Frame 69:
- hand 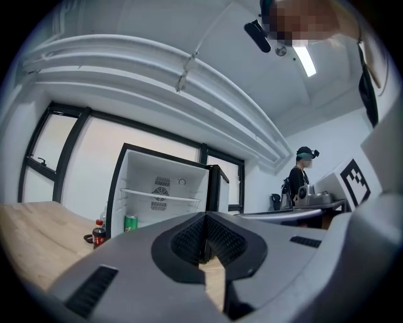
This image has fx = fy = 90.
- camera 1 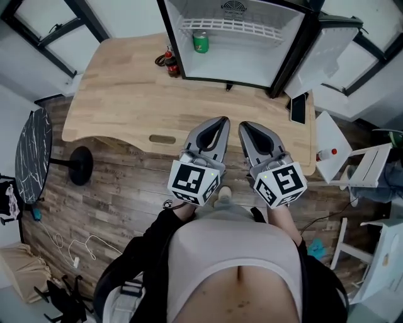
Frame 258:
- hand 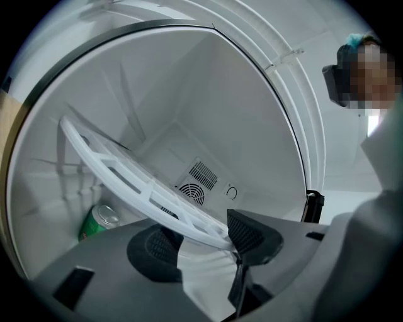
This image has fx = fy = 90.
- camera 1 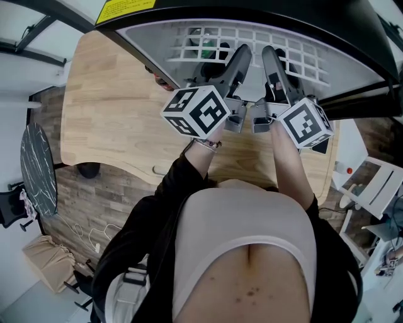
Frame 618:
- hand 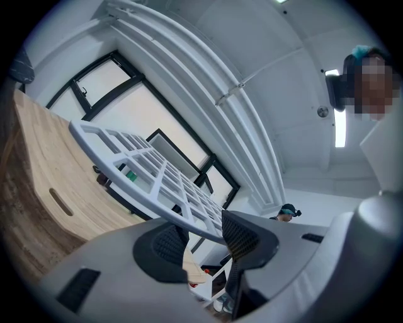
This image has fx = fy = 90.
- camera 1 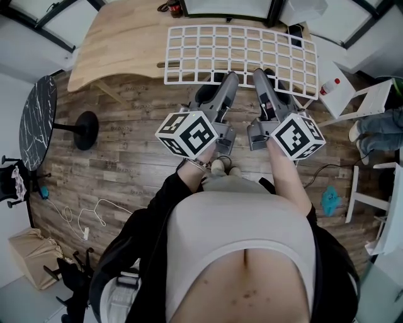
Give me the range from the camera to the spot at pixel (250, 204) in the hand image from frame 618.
1.71 m
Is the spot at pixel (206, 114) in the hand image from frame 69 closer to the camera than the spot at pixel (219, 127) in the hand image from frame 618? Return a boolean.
True
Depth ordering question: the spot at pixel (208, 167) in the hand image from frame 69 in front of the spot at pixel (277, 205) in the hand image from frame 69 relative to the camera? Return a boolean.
True
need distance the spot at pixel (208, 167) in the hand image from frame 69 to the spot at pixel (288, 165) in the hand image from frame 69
2.33 m
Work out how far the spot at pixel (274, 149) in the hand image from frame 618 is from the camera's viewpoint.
1.96 m
